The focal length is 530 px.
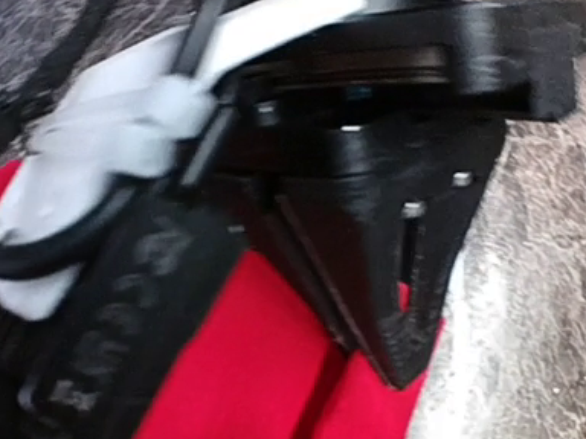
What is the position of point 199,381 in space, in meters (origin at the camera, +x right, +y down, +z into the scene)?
(-0.028, 0.049, 0.150)

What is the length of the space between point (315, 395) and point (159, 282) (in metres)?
0.095

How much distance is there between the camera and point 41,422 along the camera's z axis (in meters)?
0.061

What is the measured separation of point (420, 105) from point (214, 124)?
39 millimetres

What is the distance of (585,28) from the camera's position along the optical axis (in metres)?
0.094

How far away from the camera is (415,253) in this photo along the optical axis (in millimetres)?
134

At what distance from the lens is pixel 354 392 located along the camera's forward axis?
137 mm

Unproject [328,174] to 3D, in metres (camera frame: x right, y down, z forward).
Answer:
(0.006, -0.008, 0.091)

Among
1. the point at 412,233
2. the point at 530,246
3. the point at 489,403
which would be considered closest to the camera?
the point at 412,233

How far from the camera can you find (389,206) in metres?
0.098

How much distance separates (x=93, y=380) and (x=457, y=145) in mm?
87

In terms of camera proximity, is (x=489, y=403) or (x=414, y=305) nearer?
(x=414, y=305)

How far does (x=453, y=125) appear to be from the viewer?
0.355ft

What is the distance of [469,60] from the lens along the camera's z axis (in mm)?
67

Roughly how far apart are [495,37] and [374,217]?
41 mm

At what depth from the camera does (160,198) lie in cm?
7.2

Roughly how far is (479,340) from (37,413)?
5.80 inches

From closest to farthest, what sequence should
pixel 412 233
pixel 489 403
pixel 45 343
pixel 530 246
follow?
pixel 45 343, pixel 412 233, pixel 489 403, pixel 530 246

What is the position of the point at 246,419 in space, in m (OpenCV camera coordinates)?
(-0.013, 0.059, 0.148)

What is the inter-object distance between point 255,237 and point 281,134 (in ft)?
0.118

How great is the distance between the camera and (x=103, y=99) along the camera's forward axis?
0.228 ft

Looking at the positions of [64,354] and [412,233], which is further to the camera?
[412,233]
